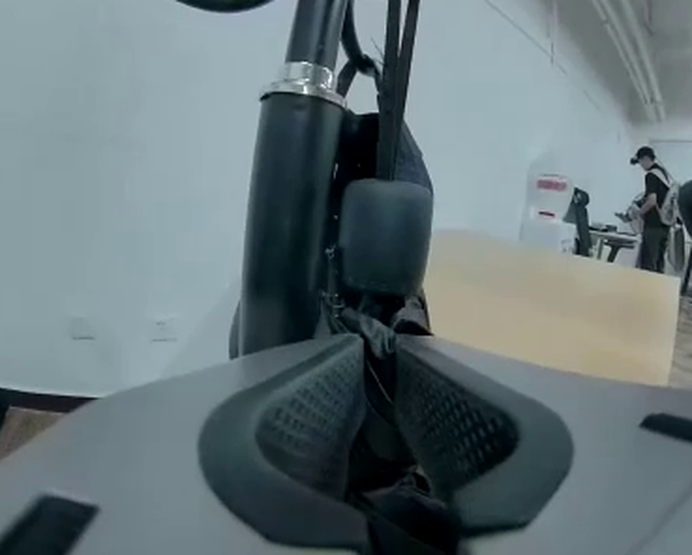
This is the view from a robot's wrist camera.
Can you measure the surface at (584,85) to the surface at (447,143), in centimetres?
I get 263.7 centimetres.

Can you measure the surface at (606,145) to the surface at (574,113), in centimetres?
I get 158.5 centimetres.

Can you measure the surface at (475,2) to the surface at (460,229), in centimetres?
I get 150.7 centimetres.

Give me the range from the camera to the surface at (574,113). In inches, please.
The camera is 81.2 inches from the surface at (574,113).

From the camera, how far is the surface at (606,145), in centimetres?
280.6 centimetres from the camera.

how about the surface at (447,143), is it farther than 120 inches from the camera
Nope

